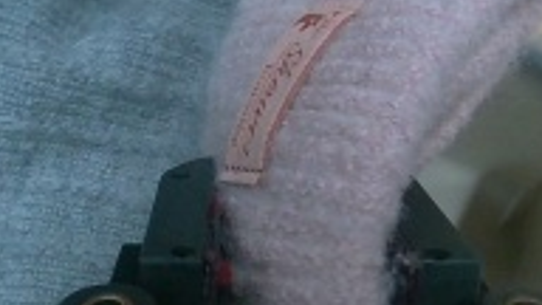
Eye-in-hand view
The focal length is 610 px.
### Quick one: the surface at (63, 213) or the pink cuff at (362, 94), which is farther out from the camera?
the surface at (63, 213)

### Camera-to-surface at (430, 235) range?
approx. 83 millimeters

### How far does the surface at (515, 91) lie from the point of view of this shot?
approx. 180 millimeters

